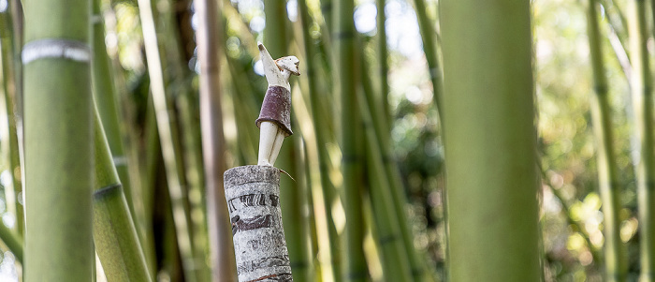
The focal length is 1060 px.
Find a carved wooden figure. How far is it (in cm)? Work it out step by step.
Pixel: (275, 105)
Edge pixels: (269, 165), (280, 58)
Size in the image = √((280 - 269)² + (165 - 58)²) = 108 px
Actual size ≈ 15.0 cm
Depth = focal length · actual size / size in the image = 1060 · 15.0 / 108 = 147.2 cm
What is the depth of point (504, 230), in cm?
130.5
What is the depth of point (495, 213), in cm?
130.5
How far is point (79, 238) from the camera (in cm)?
133.8
